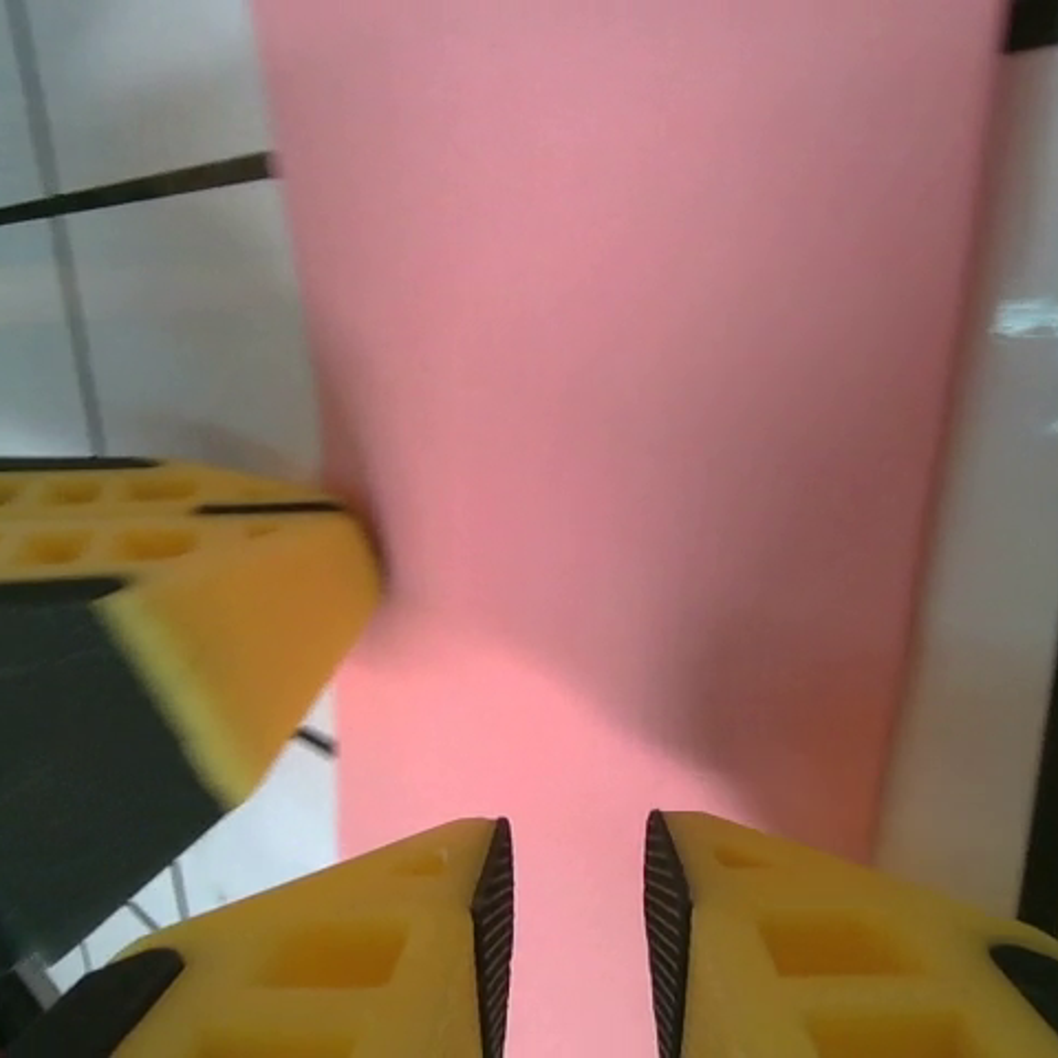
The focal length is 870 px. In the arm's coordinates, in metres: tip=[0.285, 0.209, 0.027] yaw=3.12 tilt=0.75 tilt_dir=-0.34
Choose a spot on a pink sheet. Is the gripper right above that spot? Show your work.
Pink sheet: at (633, 254)
Where the gripper would land: (679, 789)
Offset right in the image ≈ -0.004 m
Offset up in the image ≈ 0.062 m
Image right, in the arm's axes = (cos(yaw), sin(yaw)) = (cos(3.12), sin(3.12)) = (-1.000, 0.022)
Image up, in the arm's axes = (-sin(yaw), cos(yaw)) = (-0.022, -1.000)
Move = offset right · image right + offset up · image up = -0.004 · (-1.000, 0.022) + 0.062 · (-0.022, -1.000) = (0.003, -0.062) m
Target = tip + move = (0.285, 0.209) + (0.003, -0.062) = (0.288, 0.147) m
Distance to move = √(0.003² + (-0.062)²) = 0.062 m
Lined up (within 0.02 m)? 0.062 ≥ 0.02, so no
